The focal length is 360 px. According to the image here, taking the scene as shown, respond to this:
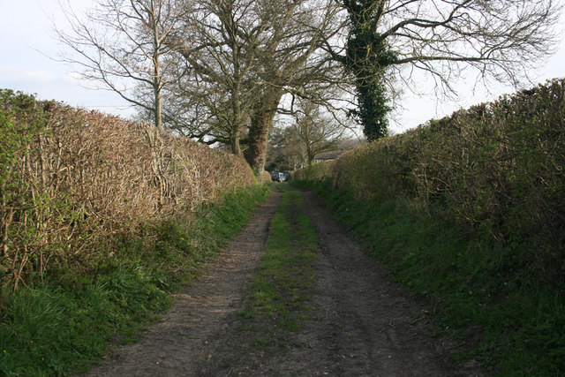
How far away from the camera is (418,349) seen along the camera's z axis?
3.97 metres

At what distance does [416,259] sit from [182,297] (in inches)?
158

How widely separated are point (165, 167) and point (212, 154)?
475 centimetres

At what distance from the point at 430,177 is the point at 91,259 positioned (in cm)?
675

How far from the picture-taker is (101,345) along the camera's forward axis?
12.5ft

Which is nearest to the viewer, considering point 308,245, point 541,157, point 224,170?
point 541,157

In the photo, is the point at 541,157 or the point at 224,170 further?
the point at 224,170

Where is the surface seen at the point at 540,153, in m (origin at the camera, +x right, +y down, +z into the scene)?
(2.83, -0.39, 3.90)

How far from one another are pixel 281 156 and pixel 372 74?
55.2 metres

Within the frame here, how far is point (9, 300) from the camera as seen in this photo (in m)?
3.64

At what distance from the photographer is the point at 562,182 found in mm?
3695

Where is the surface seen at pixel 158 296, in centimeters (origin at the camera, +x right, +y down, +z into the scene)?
(-184, 160, 529)

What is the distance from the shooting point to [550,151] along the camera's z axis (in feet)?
12.4

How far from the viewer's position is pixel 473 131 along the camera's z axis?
562cm

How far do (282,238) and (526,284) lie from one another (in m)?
6.22

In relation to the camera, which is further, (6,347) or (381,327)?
(381,327)

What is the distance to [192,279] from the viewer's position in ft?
21.0

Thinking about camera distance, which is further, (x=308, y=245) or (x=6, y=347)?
(x=308, y=245)

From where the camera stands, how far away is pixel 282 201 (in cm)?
1936

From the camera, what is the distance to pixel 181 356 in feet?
12.6

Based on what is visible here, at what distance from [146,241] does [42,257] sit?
202 cm

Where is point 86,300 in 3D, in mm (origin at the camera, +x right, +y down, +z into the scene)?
(-2349, 1341, 4254)

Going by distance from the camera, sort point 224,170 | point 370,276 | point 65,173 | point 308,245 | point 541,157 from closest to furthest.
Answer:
point 541,157, point 65,173, point 370,276, point 308,245, point 224,170
